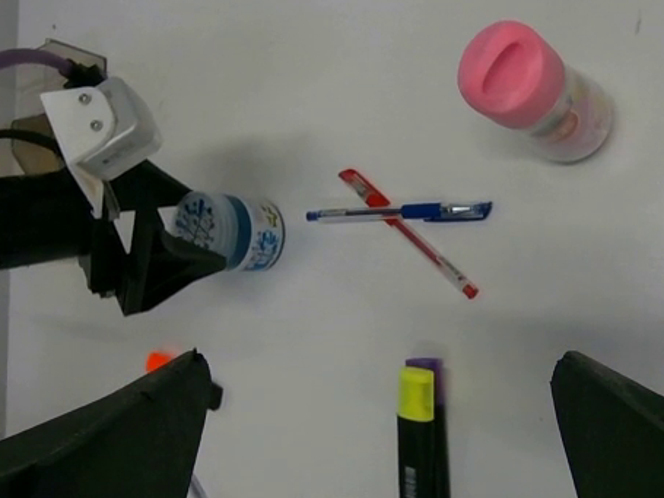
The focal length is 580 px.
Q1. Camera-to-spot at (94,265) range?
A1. 39.1 cm.

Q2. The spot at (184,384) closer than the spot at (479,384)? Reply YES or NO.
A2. YES.

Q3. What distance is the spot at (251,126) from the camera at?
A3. 53.9 cm.

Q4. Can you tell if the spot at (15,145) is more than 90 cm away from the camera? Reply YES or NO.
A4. NO.

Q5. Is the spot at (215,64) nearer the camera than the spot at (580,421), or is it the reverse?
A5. The spot at (580,421).

